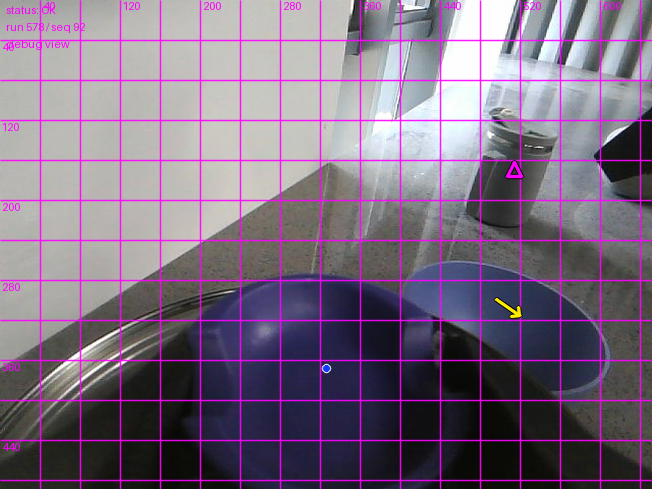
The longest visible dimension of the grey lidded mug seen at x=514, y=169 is 15.0 cm.
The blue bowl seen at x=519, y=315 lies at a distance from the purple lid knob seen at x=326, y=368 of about 37.4 cm.
